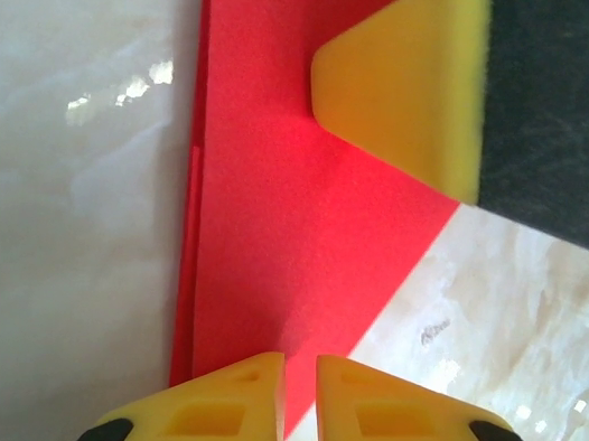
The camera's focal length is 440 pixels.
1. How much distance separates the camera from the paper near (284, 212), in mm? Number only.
93
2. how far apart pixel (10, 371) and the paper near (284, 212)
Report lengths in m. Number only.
0.055
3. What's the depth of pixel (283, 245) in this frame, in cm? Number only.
9.5
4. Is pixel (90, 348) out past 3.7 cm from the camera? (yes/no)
Yes.
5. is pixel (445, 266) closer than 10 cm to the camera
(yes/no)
No.
